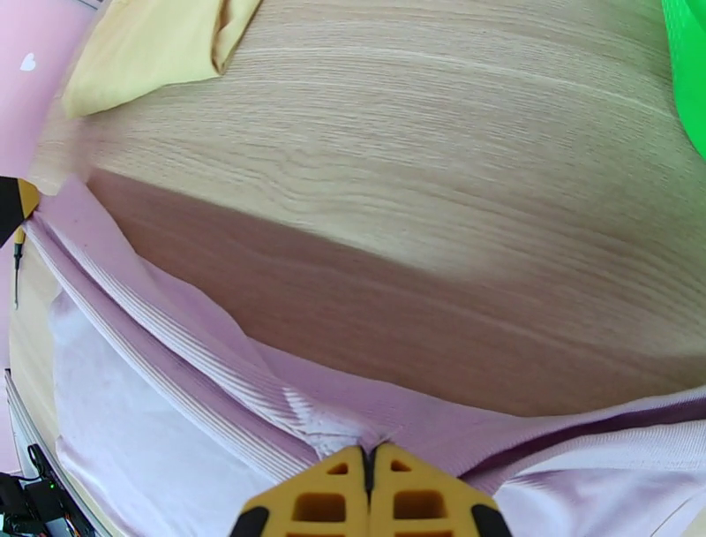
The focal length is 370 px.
The range from the camera to the point at (491, 59) is 14.9 centimeters.
The range from the camera to the point at (316, 49) is 18.2 centimeters.
The range from the camera to the point at (286, 270) is 18.0 centimeters.
The range from the camera to the point at (177, 277) is 20.7 centimeters.
The range from the camera to the point at (588, 279) is 13.4 centimeters.
The range from the camera to the point at (276, 86) is 18.9 centimeters.
The vector from the point at (412, 117) to the point at (316, 49) has a length of 7.9 centimeters.
